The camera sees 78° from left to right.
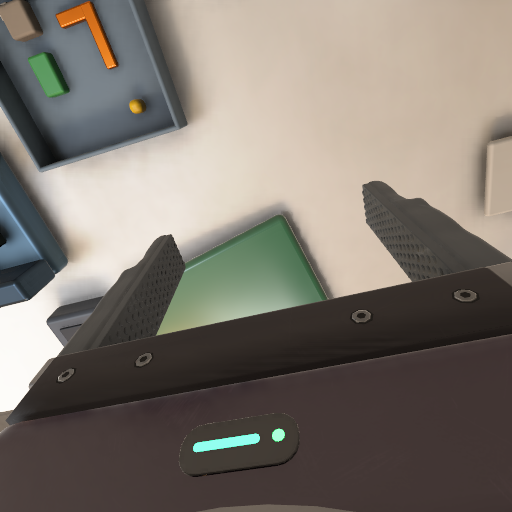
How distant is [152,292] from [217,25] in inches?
11.88

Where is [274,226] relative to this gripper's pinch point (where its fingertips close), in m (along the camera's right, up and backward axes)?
(0.016, 0.021, -0.213)

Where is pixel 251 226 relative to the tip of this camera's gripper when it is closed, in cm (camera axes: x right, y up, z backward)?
(-1.3, 2.3, -23.4)

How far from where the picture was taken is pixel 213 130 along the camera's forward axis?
1.196 feet

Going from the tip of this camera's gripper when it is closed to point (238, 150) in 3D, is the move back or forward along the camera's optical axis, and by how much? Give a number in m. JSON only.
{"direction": "forward", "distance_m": 0.189}

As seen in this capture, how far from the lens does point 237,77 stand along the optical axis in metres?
0.34

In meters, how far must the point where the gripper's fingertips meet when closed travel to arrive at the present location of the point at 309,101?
0.23

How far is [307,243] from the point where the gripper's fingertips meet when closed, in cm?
25.2

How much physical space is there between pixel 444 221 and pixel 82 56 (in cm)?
37.9

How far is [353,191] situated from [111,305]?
33.7cm

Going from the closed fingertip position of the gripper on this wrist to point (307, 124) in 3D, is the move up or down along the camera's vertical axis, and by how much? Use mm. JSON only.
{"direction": "up", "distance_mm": 133}

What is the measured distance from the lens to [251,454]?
0.05 metres

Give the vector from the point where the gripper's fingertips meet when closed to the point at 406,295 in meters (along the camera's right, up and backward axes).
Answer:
(0.026, -0.025, 0.116)

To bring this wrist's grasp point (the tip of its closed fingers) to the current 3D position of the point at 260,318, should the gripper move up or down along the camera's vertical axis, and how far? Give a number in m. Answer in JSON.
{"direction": "down", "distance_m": 0.031}

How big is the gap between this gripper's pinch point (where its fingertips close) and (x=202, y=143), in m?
0.23

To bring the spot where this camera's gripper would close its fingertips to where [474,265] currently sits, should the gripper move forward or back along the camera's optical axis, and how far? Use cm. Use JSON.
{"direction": "back", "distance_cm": 9.8}

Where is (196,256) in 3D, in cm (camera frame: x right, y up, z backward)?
(-8.3, -0.1, -44.2)

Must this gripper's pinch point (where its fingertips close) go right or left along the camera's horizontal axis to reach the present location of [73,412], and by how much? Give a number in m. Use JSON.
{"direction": "left", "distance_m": 0.046}

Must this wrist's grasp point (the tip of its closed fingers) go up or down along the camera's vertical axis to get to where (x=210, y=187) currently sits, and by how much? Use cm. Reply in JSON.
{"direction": "up", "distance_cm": 7.0}

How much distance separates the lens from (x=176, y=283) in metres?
0.18
